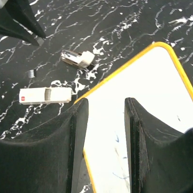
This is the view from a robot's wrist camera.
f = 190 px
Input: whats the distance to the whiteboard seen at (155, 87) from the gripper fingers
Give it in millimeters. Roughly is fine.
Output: 100mm
